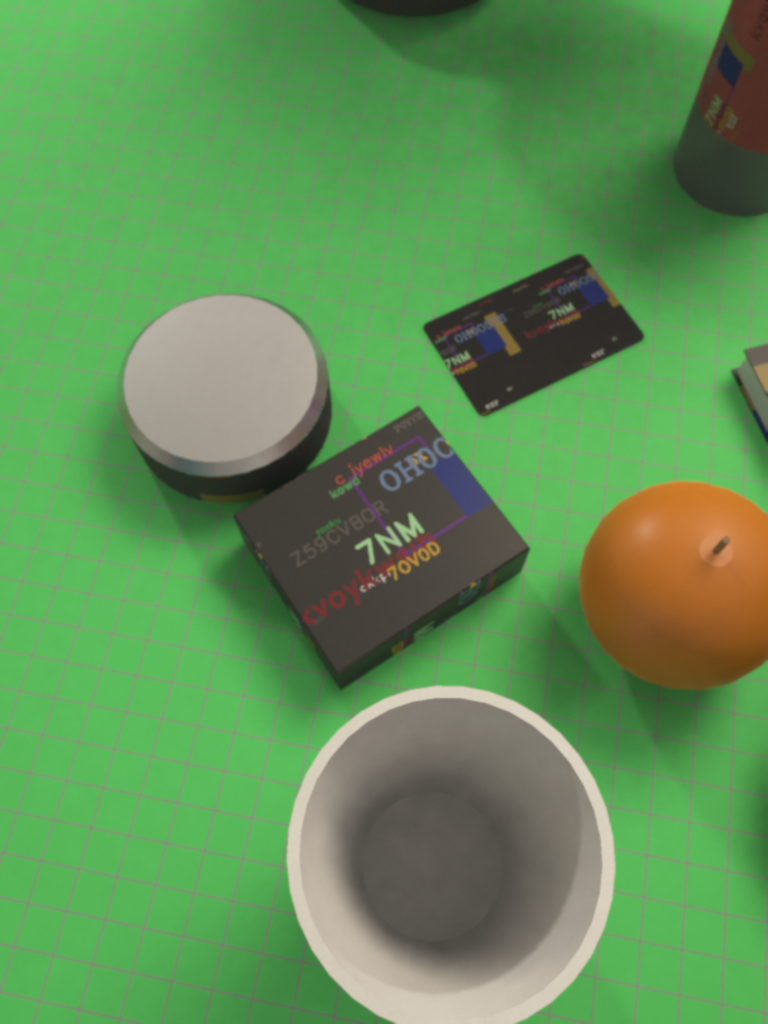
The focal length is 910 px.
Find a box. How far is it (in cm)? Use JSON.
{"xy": [381, 545], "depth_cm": 34.2}
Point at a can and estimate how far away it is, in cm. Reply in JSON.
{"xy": [226, 397], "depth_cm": 36.0}
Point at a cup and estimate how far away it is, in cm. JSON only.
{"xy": [450, 859], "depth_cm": 32.2}
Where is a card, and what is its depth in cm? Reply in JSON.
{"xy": [532, 334], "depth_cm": 41.1}
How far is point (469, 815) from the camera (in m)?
0.33
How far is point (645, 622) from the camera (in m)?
0.30
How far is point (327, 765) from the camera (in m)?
0.23
